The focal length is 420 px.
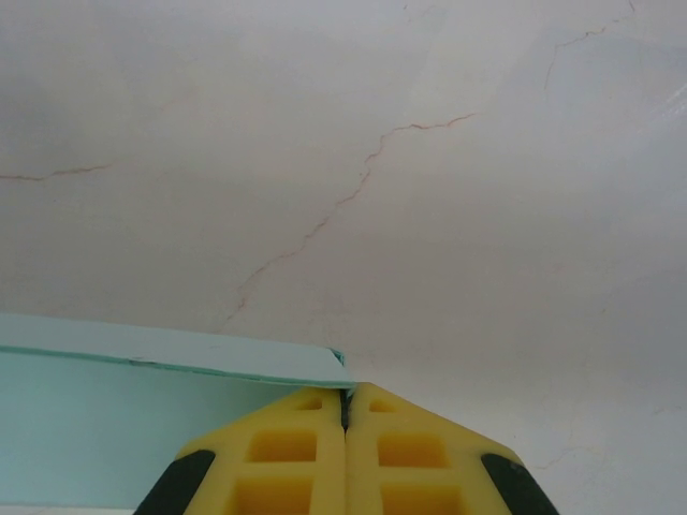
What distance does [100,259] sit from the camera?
0.213 metres

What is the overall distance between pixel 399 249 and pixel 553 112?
0.168m

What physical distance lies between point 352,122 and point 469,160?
0.264ft

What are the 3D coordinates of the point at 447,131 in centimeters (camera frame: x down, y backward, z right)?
(-8.4, -28.1, 7.0)

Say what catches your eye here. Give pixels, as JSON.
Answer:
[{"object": "paper box", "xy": [129, 413]}]

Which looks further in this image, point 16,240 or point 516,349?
point 516,349

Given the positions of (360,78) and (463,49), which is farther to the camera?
(463,49)

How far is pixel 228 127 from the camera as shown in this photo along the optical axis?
0.825 feet

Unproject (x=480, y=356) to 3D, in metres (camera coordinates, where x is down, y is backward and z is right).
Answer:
(0.055, -0.233, 0.077)

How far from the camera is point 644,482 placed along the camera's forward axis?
227mm

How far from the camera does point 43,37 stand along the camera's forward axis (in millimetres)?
248

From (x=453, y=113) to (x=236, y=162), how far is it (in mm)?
150

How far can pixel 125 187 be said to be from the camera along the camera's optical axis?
0.747 feet

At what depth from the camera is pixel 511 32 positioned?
0.324 m

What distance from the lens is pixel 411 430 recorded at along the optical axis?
7.1cm

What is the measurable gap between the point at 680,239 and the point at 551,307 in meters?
0.121

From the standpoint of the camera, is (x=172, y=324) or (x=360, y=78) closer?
(x=172, y=324)

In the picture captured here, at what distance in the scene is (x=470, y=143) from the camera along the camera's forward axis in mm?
281
